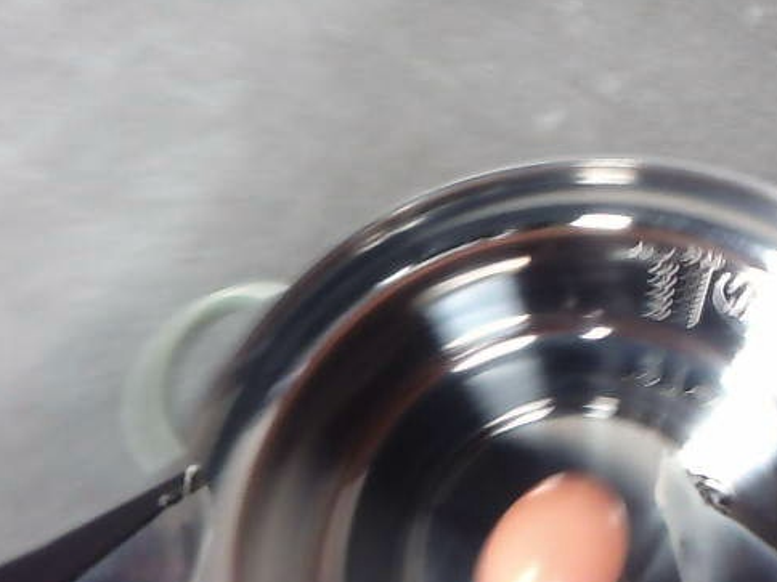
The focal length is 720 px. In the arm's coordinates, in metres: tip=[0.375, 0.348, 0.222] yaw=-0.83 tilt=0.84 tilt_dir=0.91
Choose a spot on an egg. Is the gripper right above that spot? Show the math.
Egg: at (553, 555)
Spot straight below the gripper: (502, 578)
Offset right in the image ~ 0.017 m
Offset up in the image ~ 0.006 m
Image right, in the arm's axes = (cos(yaw), sin(yaw)) = (cos(-0.83), sin(-0.83)) = (0.675, -0.738)
Image up, in the arm's axes = (-sin(yaw), cos(yaw)) = (0.738, 0.675)
Move = offset right * image right + offset up * image up = 0.017 * (0.675, -0.738) + 0.006 * (0.738, 0.675) = (0.016, -0.008) m
New position = tip + move = (0.375, 0.348) + (0.016, -0.008) = (0.391, 0.340) m
Length of the move = sqrt(0.016**2 + (-0.008)**2) = 0.018 m
Lined up (within 0.02 m)? 0.018 < 0.02, so yes
